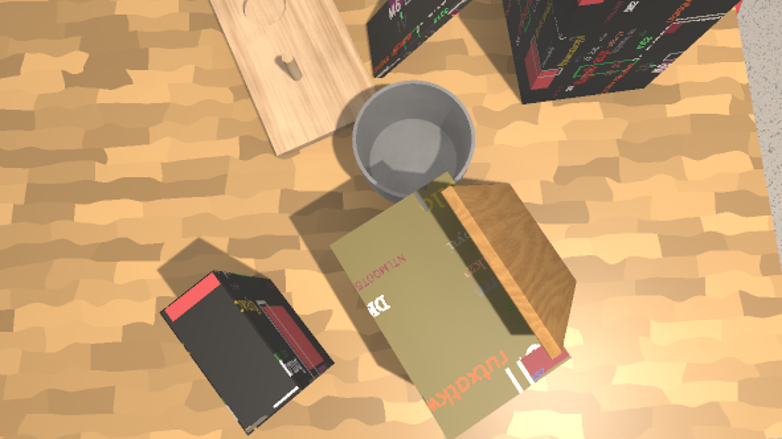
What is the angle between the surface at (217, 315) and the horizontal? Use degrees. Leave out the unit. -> 0
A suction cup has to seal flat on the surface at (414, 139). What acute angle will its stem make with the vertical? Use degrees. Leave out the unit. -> 0
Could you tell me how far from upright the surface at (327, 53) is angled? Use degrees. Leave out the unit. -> 90
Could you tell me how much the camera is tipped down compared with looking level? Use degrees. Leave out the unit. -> 82
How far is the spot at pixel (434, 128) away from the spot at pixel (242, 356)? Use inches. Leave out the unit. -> 8
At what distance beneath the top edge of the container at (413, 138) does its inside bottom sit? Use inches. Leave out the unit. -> 2
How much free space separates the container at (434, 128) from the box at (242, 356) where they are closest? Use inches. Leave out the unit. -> 3
